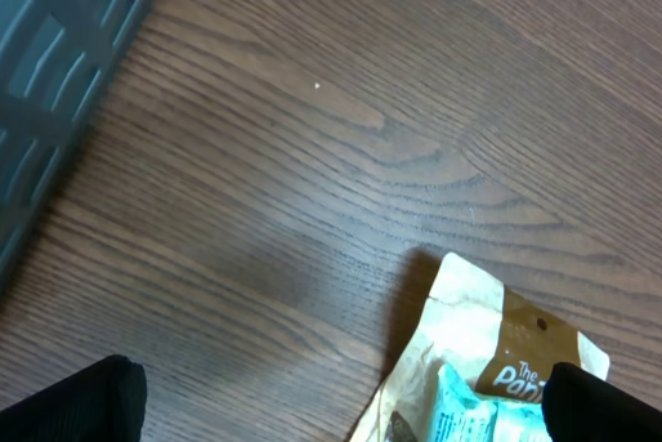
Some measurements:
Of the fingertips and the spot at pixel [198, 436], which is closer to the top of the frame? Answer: the fingertips
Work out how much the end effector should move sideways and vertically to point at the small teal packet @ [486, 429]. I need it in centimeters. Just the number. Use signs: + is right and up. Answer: (7.6, -11.3)
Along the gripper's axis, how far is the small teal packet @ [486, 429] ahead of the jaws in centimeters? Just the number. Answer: 7.6
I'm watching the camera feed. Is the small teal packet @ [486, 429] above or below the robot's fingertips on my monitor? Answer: below
